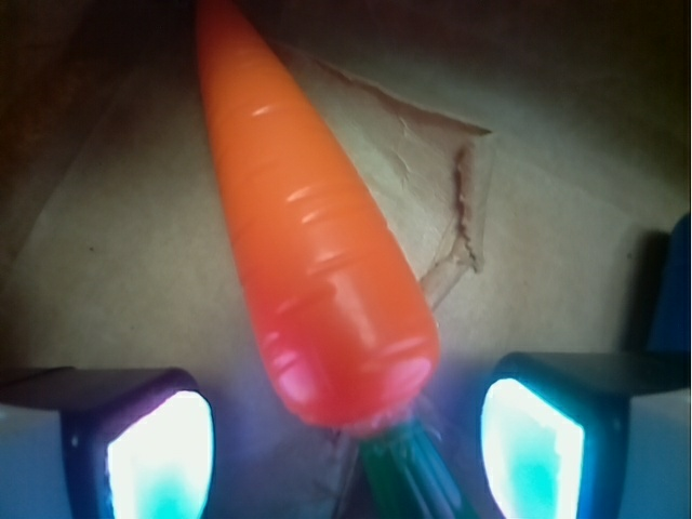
**Question:** What distance is there between the spot at [49, 188] and the spot at [484, 267]?
a: 58.5 centimetres
b: 21.7 centimetres
c: 35.6 centimetres
d: 13.2 centimetres
**Answer:** d

**Question:** At what distance from the camera does the spot at [138, 353] appear?
a: 17.8 centimetres
b: 2.9 centimetres
c: 5.3 centimetres
d: 9.8 centimetres
**Answer:** d

**Question:** Does the spot at [559, 210] lie beyond 20 centimetres of the camera?
a: Yes
b: No
**Answer:** b

**Question:** Give the depth of the spot at [49, 188] relative to the camera.
a: 15.9 centimetres
b: 10.3 centimetres
**Answer:** b

**Question:** does the spot at [568, 208] sit further than 20 centimetres away from the lens
a: No
b: Yes
**Answer:** a

**Question:** Quick one: depth of the spot at [493, 40]?
a: 5.9 centimetres
b: 11.0 centimetres
**Answer:** b

**Question:** Estimate depth: the spot at [484, 267].
a: 2.4 centimetres
b: 4.9 centimetres
c: 10.0 centimetres
d: 20.4 centimetres
**Answer:** c

